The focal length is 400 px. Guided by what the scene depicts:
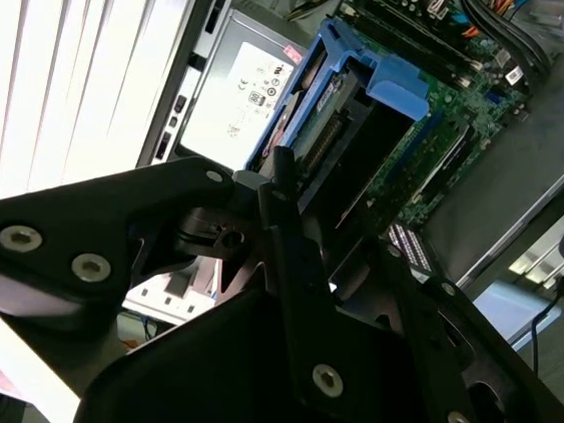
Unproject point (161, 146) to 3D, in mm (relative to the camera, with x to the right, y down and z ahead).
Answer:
(-100, -54, 331)

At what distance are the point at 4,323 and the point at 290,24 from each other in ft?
1.245

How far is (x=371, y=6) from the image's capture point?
0.402m

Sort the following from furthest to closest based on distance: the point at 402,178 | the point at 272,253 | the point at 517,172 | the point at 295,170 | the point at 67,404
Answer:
the point at 402,178 → the point at 517,172 → the point at 295,170 → the point at 272,253 → the point at 67,404

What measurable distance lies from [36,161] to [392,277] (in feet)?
1.824

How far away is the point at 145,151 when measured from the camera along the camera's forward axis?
0.333 m

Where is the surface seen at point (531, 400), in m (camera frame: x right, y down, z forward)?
(0.056, 0.043, 0.087)

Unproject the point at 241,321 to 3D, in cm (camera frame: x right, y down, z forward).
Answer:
(-0.8, 2.2, 7.8)

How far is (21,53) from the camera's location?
1.488ft

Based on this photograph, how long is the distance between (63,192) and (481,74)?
1.546 ft

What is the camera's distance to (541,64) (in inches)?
14.61

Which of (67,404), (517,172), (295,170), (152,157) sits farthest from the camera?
(517,172)

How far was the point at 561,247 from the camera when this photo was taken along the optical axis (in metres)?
0.581

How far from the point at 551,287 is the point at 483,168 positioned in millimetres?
294

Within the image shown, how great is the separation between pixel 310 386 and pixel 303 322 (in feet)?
0.043

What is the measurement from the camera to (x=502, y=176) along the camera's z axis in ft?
1.436

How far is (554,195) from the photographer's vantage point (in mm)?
349

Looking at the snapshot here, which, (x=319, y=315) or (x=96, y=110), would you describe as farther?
(x=96, y=110)

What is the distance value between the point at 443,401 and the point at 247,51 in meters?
0.281

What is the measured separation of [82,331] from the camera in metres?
0.068

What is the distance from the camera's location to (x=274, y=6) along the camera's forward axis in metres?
0.417

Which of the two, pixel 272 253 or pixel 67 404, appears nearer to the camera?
pixel 67 404

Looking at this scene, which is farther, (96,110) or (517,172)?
(96,110)
